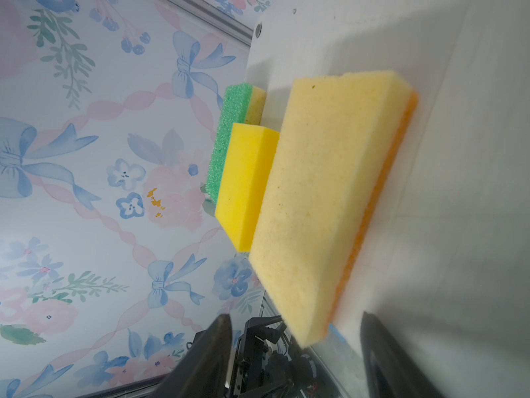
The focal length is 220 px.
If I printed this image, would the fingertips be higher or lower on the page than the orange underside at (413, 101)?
lower
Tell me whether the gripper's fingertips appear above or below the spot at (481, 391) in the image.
above
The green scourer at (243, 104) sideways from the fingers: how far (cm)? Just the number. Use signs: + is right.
-4.6
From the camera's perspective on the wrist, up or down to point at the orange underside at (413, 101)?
up
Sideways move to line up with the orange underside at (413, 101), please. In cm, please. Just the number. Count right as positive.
4.9
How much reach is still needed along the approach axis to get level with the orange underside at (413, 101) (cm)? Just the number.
3.6
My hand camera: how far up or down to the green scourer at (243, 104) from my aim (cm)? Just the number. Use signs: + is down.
-6.8
